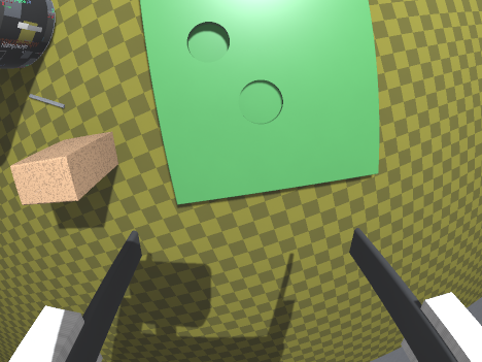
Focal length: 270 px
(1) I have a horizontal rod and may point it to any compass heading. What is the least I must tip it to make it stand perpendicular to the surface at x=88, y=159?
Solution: About 0 deg
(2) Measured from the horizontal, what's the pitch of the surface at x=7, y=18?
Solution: About 90 deg
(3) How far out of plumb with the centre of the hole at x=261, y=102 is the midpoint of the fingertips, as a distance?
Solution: About 6 centimeters
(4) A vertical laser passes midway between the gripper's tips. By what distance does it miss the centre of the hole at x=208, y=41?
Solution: About 10 centimeters
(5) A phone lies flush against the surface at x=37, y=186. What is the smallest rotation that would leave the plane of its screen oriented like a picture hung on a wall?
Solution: About 90 deg
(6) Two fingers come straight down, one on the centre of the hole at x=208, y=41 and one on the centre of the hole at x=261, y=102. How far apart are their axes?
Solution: About 5 centimeters
